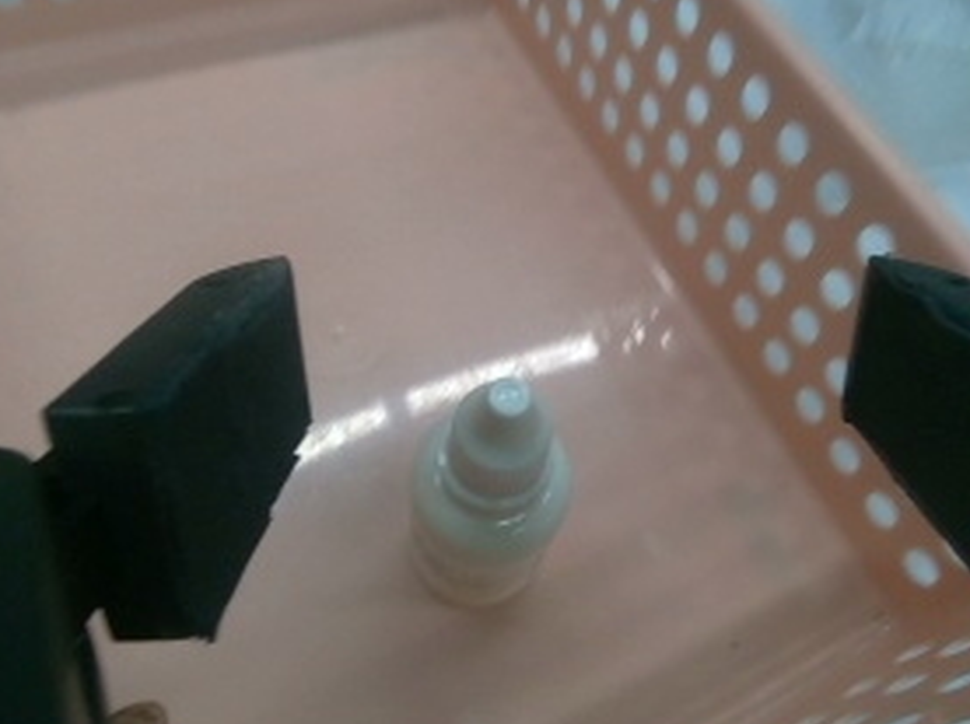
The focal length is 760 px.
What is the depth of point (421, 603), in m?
0.18
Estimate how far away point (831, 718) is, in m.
0.15
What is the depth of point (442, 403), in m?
0.20
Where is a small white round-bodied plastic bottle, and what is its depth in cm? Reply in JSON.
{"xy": [495, 466], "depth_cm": 12.1}
